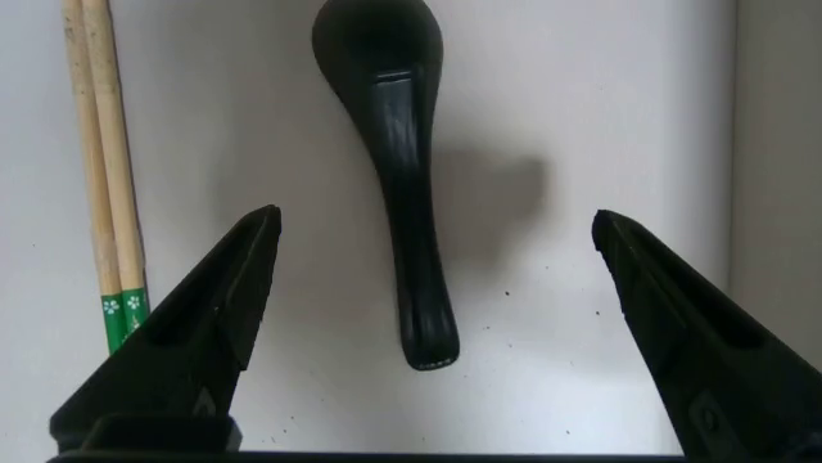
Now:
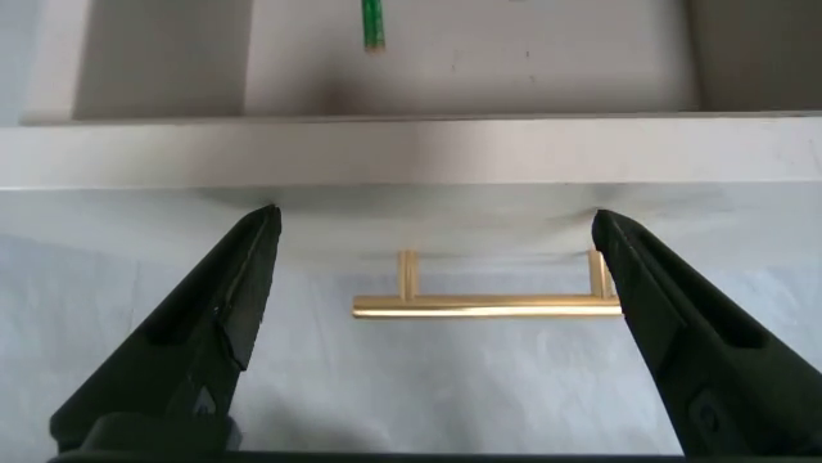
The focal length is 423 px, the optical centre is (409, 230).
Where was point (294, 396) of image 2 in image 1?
hidden
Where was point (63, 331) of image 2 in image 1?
out of view
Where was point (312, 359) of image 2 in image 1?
hidden
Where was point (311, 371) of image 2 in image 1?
hidden
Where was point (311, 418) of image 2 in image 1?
hidden
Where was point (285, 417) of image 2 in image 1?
hidden
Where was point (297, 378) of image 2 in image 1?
hidden
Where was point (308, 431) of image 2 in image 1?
hidden
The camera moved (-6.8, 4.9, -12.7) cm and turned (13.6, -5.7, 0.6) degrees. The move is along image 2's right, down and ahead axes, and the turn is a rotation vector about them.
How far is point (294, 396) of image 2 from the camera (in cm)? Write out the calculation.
Same point in image 1: hidden, so can't triangulate
Depth: about 66.2 cm
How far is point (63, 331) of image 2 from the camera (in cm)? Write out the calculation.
Same point in image 1: out of view, so can't triangulate
Depth: about 71.1 cm
